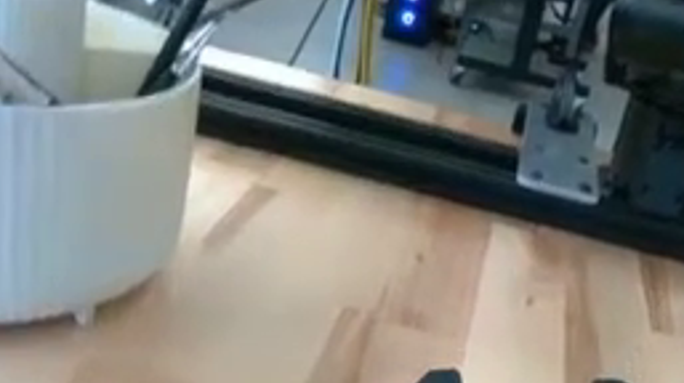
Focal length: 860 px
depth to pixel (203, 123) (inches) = 20.9
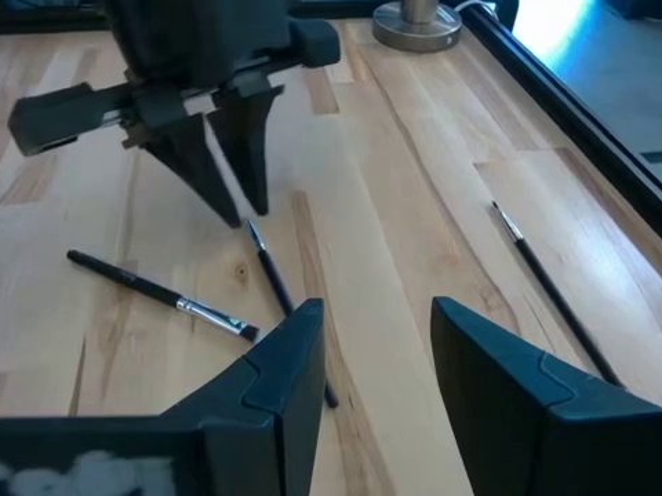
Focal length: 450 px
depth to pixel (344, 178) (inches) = 13.0
